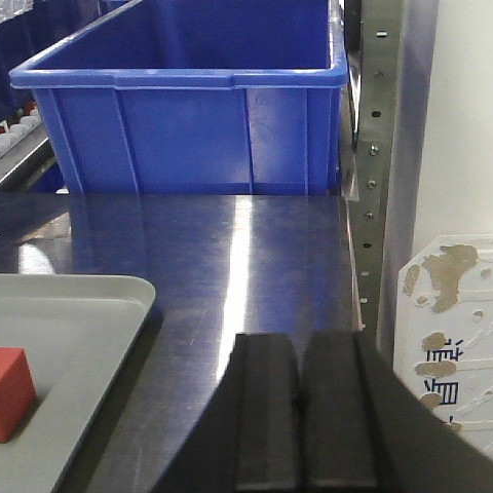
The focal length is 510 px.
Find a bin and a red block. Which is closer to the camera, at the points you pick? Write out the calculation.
Bin: pixel (198, 97), depth ≈ 51.4 cm
Red block: pixel (2, 382), depth ≈ 24.9 cm
Comparison: 24.9 < 51.4
Closer: red block
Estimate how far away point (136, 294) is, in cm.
36.7
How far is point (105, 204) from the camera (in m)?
0.533
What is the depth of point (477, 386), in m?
0.883
